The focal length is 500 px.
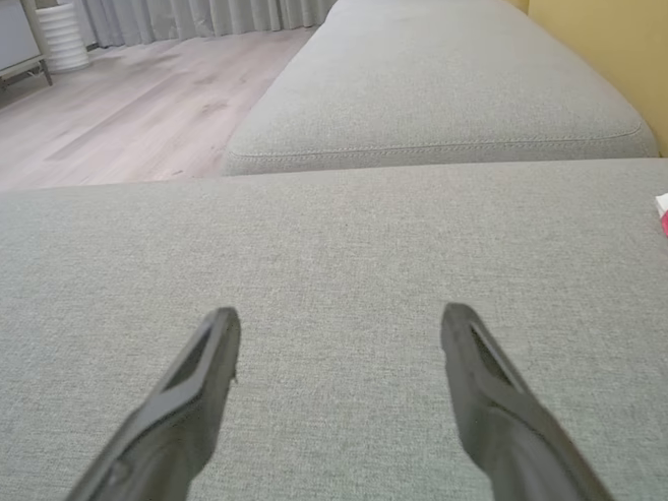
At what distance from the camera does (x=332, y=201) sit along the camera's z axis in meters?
0.394

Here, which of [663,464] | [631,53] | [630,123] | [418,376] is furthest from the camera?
[631,53]

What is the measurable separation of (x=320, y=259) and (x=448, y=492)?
166 mm

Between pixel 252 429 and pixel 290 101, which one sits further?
pixel 290 101

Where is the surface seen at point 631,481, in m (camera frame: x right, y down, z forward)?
(0.113, 0.087, 0.182)

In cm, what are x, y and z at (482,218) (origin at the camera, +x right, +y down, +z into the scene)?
(10.2, -2.2, 34.7)

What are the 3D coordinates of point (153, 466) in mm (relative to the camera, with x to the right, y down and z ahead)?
(-26, 31, 69)

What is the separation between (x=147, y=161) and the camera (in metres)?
1.660

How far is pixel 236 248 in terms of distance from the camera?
33.9cm

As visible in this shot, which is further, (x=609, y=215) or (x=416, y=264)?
(x=609, y=215)

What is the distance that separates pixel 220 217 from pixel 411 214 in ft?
0.475

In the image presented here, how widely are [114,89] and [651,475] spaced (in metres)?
2.865

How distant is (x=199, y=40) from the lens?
371.1cm

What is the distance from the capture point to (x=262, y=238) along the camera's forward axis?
0.349 meters

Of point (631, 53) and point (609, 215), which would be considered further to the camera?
point (631, 53)

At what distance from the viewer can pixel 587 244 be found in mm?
310

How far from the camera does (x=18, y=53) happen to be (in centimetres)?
264.1

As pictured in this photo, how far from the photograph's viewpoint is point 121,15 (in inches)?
148.66

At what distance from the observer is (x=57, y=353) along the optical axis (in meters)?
0.269

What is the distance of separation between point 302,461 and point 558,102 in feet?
1.932

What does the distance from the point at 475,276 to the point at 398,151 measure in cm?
35.6

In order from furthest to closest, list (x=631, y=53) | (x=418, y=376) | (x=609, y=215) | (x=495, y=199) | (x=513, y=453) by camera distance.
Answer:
1. (x=631, y=53)
2. (x=495, y=199)
3. (x=609, y=215)
4. (x=418, y=376)
5. (x=513, y=453)

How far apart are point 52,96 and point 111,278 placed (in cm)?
282.6
